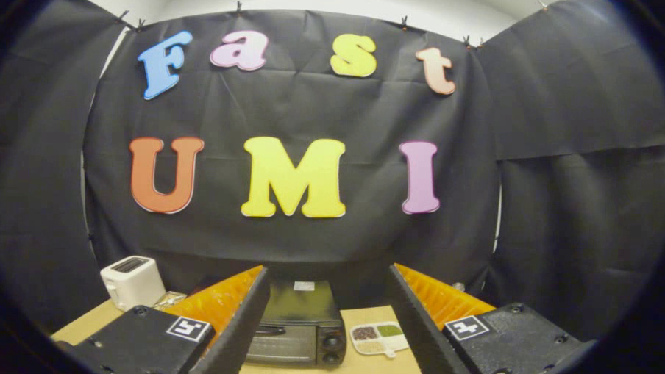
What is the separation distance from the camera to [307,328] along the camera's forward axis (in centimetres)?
36.0

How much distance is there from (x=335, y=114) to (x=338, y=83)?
0.479 feet

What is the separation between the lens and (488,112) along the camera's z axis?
86.1cm

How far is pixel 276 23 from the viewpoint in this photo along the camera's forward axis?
0.767m

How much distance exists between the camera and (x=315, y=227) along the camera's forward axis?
2.570 ft

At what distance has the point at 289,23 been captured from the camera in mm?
774

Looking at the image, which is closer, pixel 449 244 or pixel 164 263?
pixel 164 263

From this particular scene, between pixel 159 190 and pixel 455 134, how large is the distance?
3.815 ft

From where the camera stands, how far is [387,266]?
2.648 ft

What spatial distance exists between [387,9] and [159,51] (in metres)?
1.138

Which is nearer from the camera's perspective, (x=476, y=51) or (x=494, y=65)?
(x=494, y=65)

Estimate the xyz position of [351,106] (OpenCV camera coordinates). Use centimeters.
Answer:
(7.2, -33.7, 82.5)

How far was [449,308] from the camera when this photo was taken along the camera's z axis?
86 mm

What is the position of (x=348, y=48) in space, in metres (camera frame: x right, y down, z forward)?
(0.067, -0.653, 0.813)

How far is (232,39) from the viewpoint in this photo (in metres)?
0.740

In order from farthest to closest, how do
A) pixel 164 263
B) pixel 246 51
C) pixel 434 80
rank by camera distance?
pixel 434 80
pixel 246 51
pixel 164 263

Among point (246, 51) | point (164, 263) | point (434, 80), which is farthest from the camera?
point (434, 80)

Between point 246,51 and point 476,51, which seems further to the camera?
point 476,51

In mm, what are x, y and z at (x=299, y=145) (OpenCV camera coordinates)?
(-113, -162, 801)

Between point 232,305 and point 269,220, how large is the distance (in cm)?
69.1

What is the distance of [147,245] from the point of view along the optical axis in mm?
660

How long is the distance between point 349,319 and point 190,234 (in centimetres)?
62.2

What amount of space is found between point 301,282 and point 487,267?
85.1 centimetres
